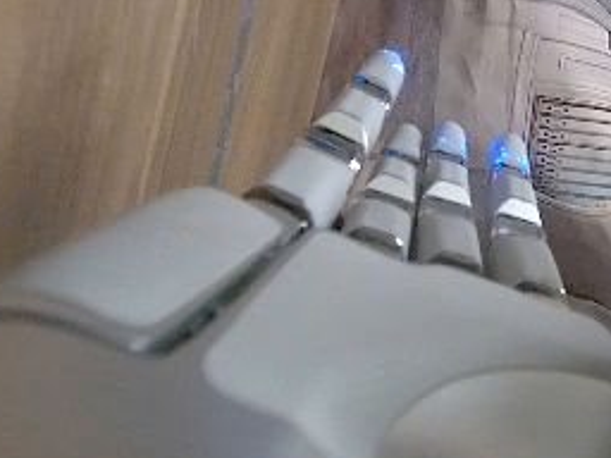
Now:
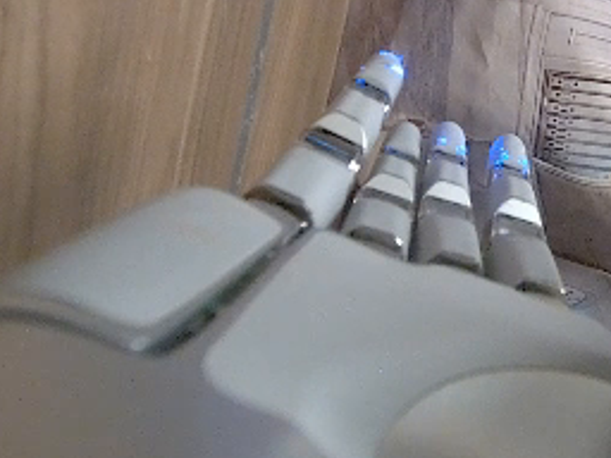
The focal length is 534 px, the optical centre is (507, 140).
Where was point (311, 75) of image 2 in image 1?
[291, 100]
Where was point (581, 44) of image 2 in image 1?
[572, 69]
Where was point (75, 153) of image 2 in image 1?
[14, 189]
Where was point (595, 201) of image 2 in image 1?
[586, 231]
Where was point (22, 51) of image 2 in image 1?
out of view
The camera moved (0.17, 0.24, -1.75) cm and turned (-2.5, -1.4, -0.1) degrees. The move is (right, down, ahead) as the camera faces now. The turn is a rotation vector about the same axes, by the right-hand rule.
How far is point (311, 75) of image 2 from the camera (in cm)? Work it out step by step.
Same point in image 1: (291, 100)
Lens distortion: small
With the camera's turn undone = (291, 100) rotated by (2.5, 1.4, 0.1) degrees = (305, 77)
Shift in x = 305 - 311 = -6 px, too small to triangulate
Estimated depth ~ 52.5 cm
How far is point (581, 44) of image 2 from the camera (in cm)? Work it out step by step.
Same point in image 1: (572, 69)
Lens distortion: small, but non-square pixels can throw off triangulation
Estimated depth ~ 59.2 cm
